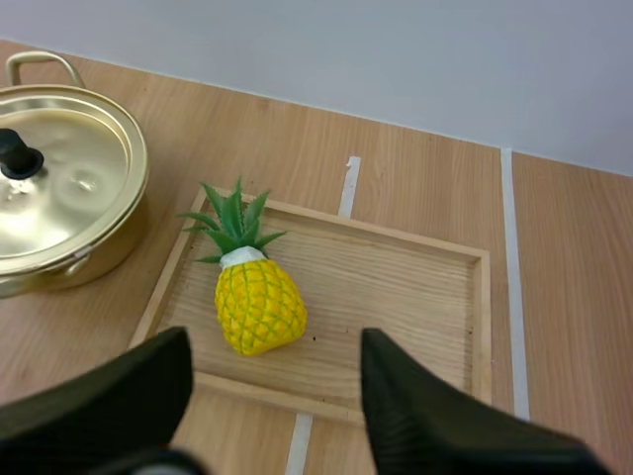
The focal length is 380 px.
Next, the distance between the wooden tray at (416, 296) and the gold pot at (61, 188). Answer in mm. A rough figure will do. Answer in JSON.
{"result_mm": 284}

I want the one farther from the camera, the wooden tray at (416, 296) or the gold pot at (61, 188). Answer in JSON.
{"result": "wooden tray"}

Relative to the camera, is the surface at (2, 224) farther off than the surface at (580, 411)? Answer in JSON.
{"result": false}

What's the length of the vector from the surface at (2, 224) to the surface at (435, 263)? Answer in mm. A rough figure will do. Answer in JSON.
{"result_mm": 327}

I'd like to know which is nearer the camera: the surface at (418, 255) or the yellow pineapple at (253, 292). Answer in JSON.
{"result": "yellow pineapple at (253, 292)"}

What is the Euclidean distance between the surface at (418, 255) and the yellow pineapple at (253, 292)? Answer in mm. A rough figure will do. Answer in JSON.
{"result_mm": 161}

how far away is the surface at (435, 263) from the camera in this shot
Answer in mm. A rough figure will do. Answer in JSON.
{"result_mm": 341}

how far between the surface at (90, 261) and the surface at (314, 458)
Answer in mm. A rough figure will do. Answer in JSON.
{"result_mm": 212}

